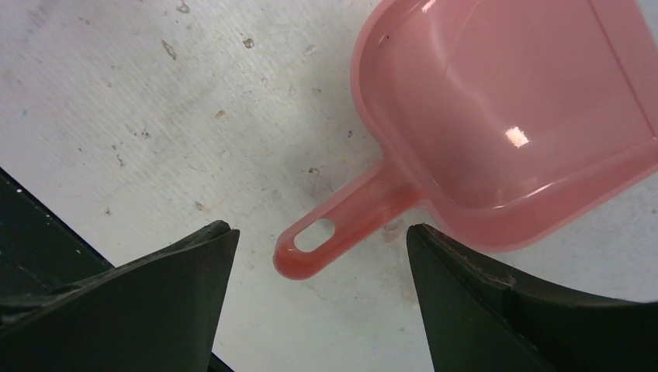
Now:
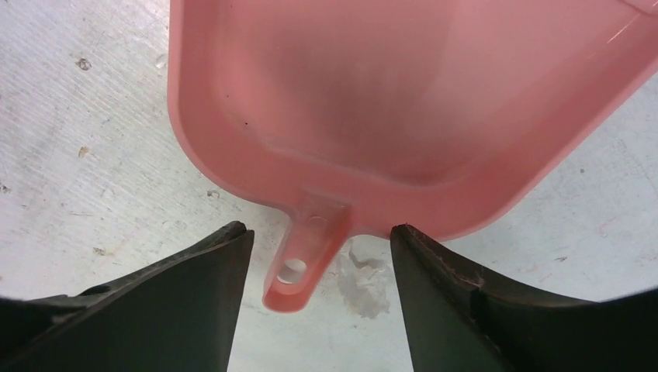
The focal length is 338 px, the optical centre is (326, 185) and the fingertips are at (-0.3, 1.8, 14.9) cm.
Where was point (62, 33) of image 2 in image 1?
[241, 17]
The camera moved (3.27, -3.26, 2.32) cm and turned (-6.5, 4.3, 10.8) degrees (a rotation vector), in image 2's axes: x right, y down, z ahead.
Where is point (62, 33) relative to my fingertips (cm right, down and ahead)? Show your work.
Match in image 1: (241, 17)
Lens distortion: small
With the camera's turn undone = (241, 17) rotated by (6.5, -4.3, -10.8) degrees = (170, -15)
Disparity in x = 170 - 62 = 108 px
Pixels from centre = 170 - 326 = -156 px
Depth = (focal length * move right - pixels from centre * move ahead) / disparity = (338 * 3.27 - (-156) * 2.32) / 108 = (1105.26 - (-361.92)) / 108 = 1467.18 / 108 = 13.6 cm
Right of the camera: about -10.8 cm
Down from the camera: about -6.2 cm
Offset = (right, down, depth) - fingertips = (-10.8, -6.2, 13.6) - (-0.3, 1.8, 14.9) = (-10.5, -8.0, -1.3) cm
Would the fingertips close on that exact spot? no
